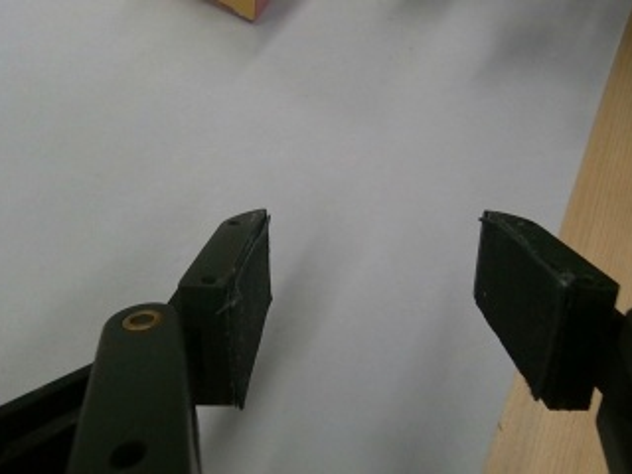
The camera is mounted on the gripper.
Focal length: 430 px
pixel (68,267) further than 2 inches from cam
Yes

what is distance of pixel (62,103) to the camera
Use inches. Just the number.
6.2

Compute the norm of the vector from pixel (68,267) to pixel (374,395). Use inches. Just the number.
4.2

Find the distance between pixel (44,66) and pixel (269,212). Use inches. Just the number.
3.9

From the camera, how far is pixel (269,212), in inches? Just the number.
6.2

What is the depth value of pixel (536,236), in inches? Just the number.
3.4

